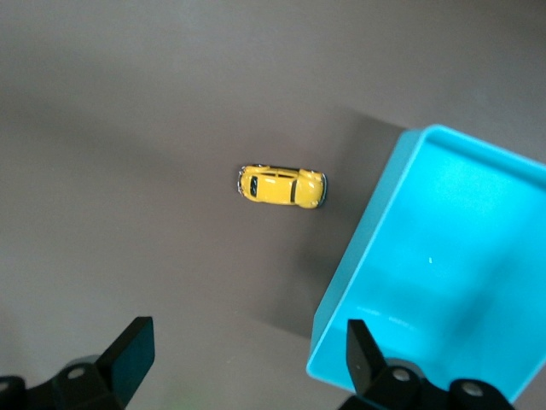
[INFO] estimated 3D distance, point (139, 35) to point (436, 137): 15 in.
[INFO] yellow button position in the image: Not found.
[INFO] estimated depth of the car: 16 in.
